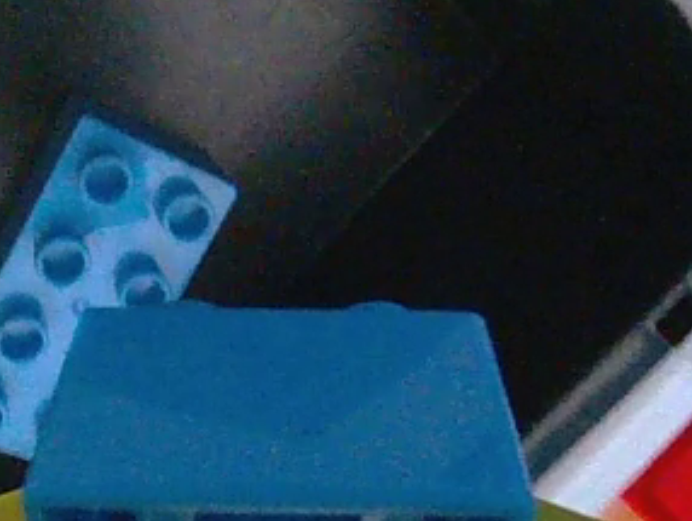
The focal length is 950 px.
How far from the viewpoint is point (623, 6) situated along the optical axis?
131 millimetres

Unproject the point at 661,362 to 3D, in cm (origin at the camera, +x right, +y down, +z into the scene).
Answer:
(4.5, 1.4, 14.1)

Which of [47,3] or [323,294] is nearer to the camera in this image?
[47,3]

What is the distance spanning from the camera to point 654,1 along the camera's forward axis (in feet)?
0.41

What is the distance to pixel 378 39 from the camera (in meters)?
0.19

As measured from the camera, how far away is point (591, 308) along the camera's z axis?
0.14m

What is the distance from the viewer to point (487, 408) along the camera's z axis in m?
0.07

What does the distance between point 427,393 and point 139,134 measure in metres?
0.11

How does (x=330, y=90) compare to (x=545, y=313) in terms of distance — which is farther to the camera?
(x=330, y=90)

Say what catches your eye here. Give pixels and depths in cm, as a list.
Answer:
- blue brick (267,430): 6.6 cm

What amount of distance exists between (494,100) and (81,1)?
85 mm

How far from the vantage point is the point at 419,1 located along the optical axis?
186 mm

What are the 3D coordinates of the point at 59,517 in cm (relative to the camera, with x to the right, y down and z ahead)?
(-1.9, 1.7, 6.2)

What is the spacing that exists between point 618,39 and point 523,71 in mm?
48

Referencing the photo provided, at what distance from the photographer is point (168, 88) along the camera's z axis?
0.18m

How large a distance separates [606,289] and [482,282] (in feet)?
0.08

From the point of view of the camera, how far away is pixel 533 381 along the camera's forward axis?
144mm

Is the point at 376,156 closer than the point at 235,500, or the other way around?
the point at 235,500
